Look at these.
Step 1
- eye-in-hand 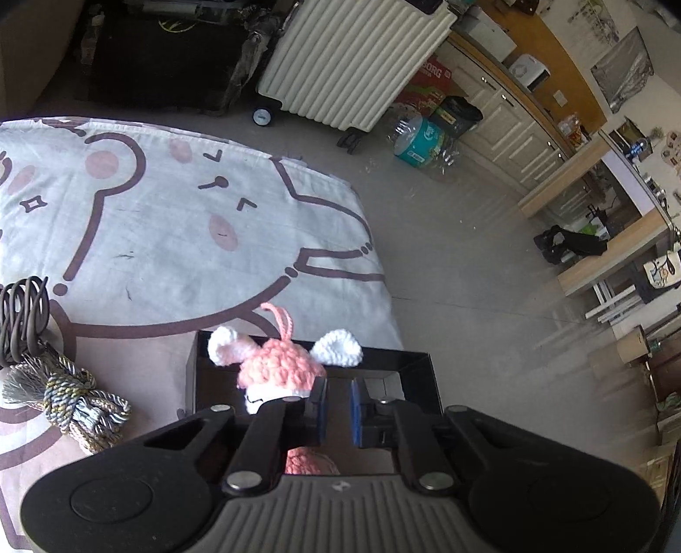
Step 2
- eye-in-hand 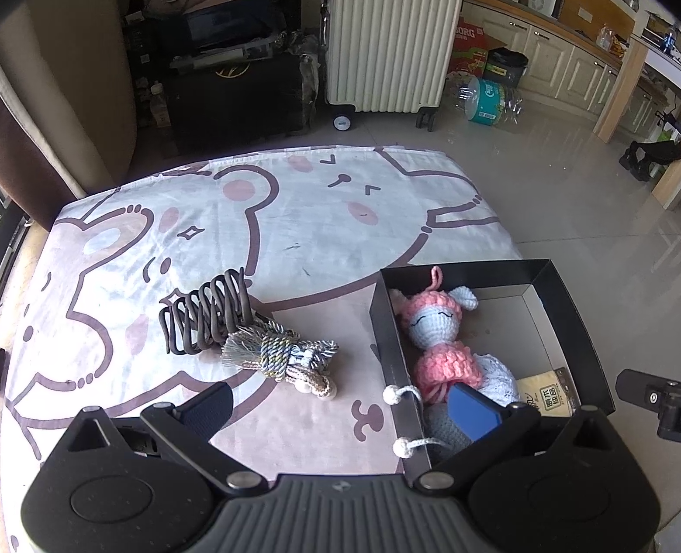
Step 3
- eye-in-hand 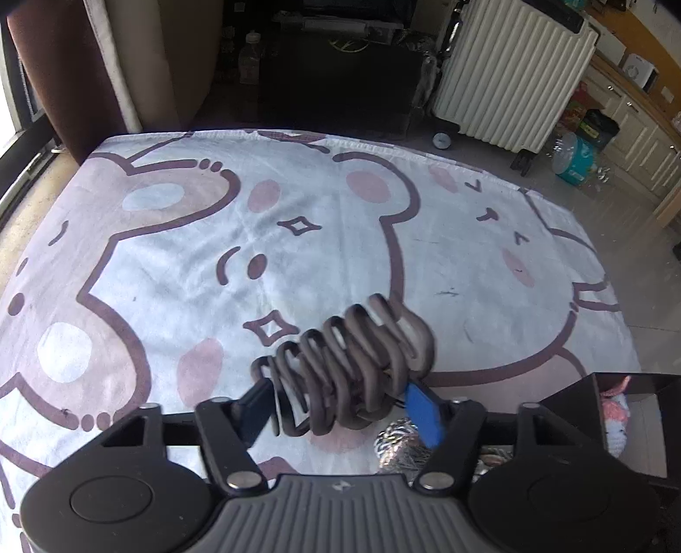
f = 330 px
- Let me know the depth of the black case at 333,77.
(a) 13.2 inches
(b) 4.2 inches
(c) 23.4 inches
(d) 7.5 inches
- c
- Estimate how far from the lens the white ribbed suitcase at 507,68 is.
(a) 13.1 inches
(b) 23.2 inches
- b
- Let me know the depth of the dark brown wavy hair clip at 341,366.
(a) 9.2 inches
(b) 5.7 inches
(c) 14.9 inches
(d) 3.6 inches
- b
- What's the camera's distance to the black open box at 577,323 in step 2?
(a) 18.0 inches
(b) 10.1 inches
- b
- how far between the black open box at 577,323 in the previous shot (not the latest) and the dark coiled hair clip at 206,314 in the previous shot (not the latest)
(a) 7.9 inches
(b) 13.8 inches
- b
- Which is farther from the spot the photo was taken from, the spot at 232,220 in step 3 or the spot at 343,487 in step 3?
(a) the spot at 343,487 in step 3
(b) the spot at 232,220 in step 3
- b
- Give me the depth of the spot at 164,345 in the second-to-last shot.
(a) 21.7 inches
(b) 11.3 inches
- b
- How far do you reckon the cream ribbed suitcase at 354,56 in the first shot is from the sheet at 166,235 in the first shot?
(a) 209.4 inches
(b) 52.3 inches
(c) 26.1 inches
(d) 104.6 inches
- c
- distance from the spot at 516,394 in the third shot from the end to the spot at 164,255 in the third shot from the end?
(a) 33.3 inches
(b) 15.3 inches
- a
